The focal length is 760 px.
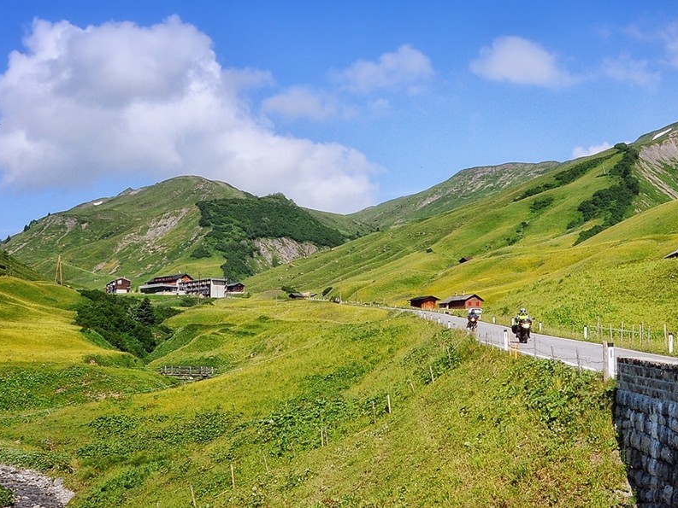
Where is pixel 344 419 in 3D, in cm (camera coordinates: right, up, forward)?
(33, -817, 3759)

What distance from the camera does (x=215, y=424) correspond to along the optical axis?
53.3m

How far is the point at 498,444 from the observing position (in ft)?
71.6

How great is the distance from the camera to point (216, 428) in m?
52.7

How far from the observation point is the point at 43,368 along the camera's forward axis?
77623mm

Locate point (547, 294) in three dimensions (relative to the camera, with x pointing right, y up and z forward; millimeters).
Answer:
(21042, -4143, 74857)

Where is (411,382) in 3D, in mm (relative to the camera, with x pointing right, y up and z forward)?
(3613, -6320, 37042)

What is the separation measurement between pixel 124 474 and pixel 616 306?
3801 centimetres

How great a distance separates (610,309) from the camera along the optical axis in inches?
2291

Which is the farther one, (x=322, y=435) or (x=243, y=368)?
(x=243, y=368)

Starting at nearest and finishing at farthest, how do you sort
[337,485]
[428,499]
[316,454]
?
[428,499] < [337,485] < [316,454]

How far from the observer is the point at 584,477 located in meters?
17.3

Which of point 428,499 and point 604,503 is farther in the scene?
point 428,499

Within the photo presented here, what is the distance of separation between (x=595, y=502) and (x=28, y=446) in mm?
49284

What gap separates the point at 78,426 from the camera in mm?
59375

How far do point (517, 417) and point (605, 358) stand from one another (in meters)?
3.70

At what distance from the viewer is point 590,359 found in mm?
28254

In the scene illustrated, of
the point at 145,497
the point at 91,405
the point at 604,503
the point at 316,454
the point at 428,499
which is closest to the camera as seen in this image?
the point at 604,503

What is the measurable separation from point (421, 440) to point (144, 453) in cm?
2955

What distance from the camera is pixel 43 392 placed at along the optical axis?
72604 millimetres

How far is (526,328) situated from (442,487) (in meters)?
18.3

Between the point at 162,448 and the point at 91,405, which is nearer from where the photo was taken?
the point at 162,448

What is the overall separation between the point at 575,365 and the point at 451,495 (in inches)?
244
